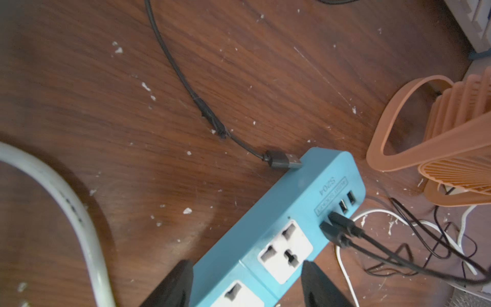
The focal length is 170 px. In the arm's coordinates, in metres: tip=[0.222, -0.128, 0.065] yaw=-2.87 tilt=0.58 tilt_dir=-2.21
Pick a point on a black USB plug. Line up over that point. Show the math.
Black USB plug: pixel (280, 160)
Going straight down, the gripper lands at: (220, 224)
Offset right in the picture ≈ 0.042 m
Offset up in the picture ≈ 0.045 m
Picture right, in the arm's axes = (cos(yaw), sin(yaw)) = (cos(-2.87), sin(-2.87)) = (-0.963, -0.268)
Picture up, in the arm's axes = (-sin(yaw), cos(yaw)) = (0.268, -0.963)
Move = offset right × picture right + offset up × picture up = 0.042 × (-0.963, -0.268) + 0.045 × (0.268, -0.963) = (-0.028, -0.055) m
New position = tip + move = (0.222, -0.128) + (-0.028, -0.055) = (0.194, -0.183) m
Distance to move = √((-0.028)² + (-0.055)²) = 0.062 m
Lined up before the move (within 0.02 m)? 0.062 ≥ 0.02, so no
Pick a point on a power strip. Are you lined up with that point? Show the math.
Power strip: pixel (248, 271)
Going straight down, the gripper lands at: (220, 224)
Offset right in the picture ≈ 0.006 m
Offset up in the picture ≈ -0.016 m
Picture right, in the arm's axes = (cos(yaw), sin(yaw)) = (cos(-2.87), sin(-2.87)) = (-0.963, -0.268)
Picture up, in the arm's axes = (-sin(yaw), cos(yaw)) = (0.268, -0.963)
Move = offset right × picture right + offset up × picture up = 0.006 × (-0.963, -0.268) + (-0.016) × (0.268, -0.963) = (-0.010, 0.014) m
New position = tip + move = (0.222, -0.128) + (-0.010, 0.014) = (0.212, -0.114) m
Distance to move = √((-0.010)² + 0.014²) = 0.017 m
Lined up (within 0.02 m)? 0.017 < 0.02, so yes
